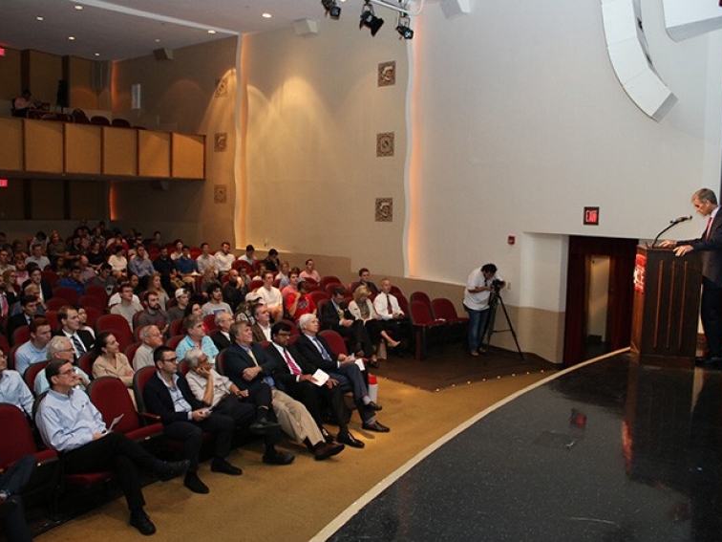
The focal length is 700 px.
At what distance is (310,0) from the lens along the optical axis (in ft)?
34.1

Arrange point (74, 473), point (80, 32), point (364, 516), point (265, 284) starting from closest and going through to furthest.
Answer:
point (364, 516), point (74, 473), point (265, 284), point (80, 32)

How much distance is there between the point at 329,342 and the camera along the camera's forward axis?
6648 millimetres

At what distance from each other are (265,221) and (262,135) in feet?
5.04

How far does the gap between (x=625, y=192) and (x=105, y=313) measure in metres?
5.88

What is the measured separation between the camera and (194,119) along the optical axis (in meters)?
14.0

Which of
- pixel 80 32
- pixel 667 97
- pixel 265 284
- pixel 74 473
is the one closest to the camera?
pixel 74 473

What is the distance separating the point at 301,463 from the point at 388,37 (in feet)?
23.3

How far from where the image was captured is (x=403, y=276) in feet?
34.0

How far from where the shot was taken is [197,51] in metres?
13.8

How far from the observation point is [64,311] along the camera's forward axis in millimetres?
5712

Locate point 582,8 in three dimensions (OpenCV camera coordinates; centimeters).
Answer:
(256, -304, 814)

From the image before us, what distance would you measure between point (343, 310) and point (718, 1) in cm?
481

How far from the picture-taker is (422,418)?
6.45 meters

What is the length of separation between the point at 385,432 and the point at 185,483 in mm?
1894

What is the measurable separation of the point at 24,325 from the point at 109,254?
17.8 feet

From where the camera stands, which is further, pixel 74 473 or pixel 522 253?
pixel 522 253

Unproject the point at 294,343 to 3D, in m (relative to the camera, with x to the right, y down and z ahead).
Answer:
(-0.58, 0.64, 6.16)

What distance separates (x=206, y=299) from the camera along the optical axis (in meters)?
7.96

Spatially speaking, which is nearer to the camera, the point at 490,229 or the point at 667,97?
the point at 667,97

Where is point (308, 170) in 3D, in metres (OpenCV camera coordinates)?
(-0.87, -1.68, 11.76)

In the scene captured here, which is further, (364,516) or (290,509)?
(290,509)

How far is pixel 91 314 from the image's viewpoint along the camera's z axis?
7203mm
